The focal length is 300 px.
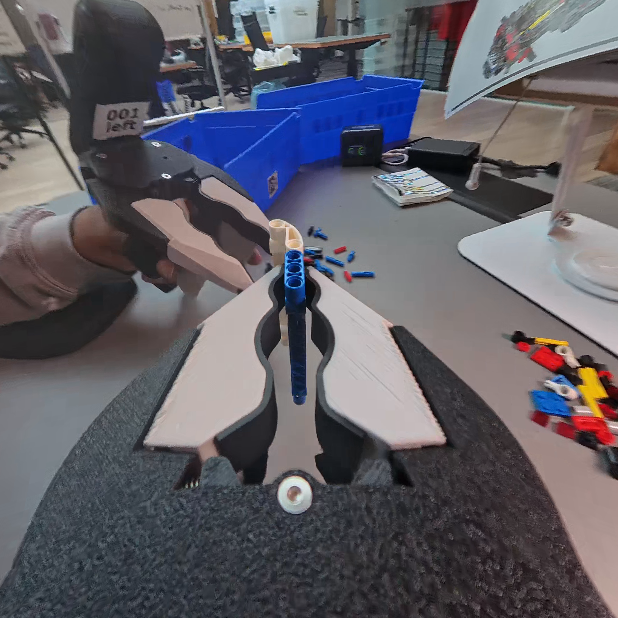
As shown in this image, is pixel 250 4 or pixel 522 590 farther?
pixel 250 4

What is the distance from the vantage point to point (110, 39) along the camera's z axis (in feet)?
0.509

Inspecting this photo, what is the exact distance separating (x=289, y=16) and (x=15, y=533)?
486.2 cm

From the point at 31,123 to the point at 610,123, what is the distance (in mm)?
6887

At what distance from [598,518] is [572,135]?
0.281 meters

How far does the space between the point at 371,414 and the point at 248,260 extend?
0.200m

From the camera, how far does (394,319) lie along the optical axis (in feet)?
0.917

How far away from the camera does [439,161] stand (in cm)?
51.3

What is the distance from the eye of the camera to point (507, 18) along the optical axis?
230 mm

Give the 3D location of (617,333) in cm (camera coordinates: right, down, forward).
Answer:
(23.7, 1.8, 24.5)

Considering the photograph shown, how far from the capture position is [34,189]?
269.4 centimetres

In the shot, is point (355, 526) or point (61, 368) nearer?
point (355, 526)

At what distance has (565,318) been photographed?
260 mm

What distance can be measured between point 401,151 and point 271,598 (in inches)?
25.46

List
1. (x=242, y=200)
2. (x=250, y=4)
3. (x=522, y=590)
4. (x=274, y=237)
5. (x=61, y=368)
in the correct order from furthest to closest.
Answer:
1. (x=250, y=4)
2. (x=61, y=368)
3. (x=242, y=200)
4. (x=274, y=237)
5. (x=522, y=590)

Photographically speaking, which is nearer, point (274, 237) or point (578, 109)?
point (274, 237)

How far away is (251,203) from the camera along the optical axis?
0.231m

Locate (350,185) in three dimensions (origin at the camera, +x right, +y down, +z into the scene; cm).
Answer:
(6.7, -20.7, 50.4)

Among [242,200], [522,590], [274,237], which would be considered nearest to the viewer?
[522,590]

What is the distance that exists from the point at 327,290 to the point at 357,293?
0.649 feet

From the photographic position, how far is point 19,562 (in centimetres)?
4.7

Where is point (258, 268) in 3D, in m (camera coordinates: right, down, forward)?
(-0.060, -0.048, 0.350)

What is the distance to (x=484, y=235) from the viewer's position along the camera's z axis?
35.7 cm
